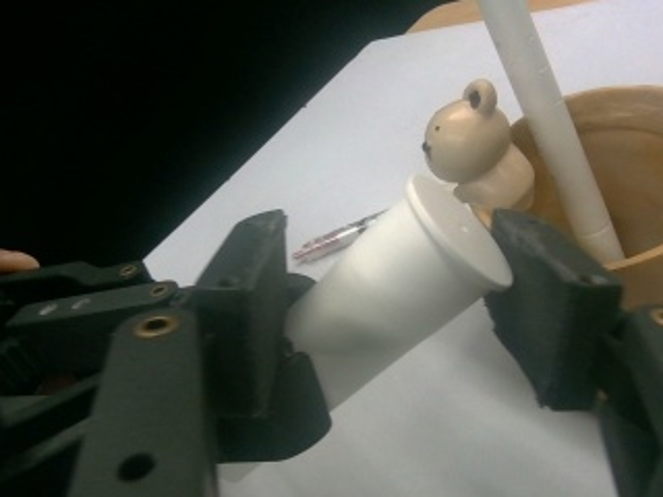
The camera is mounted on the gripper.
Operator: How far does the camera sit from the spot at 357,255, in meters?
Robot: 0.088 m
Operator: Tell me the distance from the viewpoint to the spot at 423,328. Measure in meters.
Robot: 0.085 m
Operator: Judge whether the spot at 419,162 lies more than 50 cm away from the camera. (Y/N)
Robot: N
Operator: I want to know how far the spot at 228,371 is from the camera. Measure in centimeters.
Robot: 7.2 cm
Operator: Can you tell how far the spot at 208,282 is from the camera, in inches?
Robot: 2.9 in
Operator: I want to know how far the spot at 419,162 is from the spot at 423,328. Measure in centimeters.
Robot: 24.5 cm
